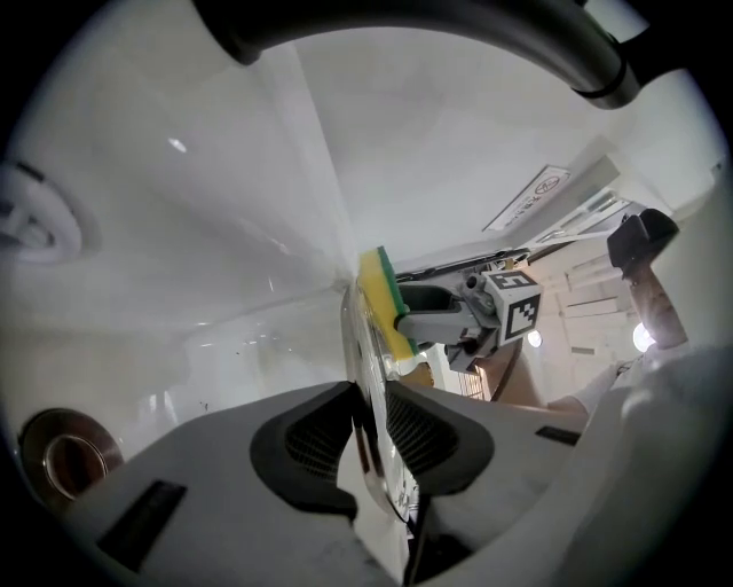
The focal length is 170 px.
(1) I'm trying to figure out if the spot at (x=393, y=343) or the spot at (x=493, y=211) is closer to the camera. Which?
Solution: the spot at (x=393, y=343)
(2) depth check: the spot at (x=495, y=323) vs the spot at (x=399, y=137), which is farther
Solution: the spot at (x=495, y=323)
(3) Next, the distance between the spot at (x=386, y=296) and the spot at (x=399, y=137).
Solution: about 16.7cm
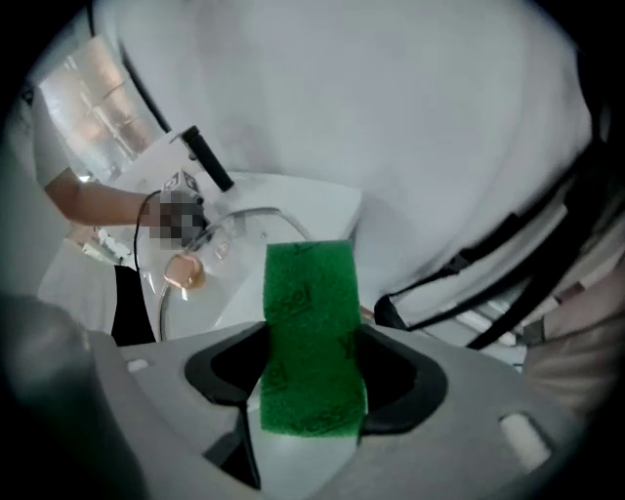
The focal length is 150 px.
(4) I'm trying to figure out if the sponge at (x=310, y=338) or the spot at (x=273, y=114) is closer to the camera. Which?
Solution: the sponge at (x=310, y=338)
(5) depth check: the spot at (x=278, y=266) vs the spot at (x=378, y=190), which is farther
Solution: the spot at (x=378, y=190)
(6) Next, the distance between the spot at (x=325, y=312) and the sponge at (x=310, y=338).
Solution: about 2.3cm
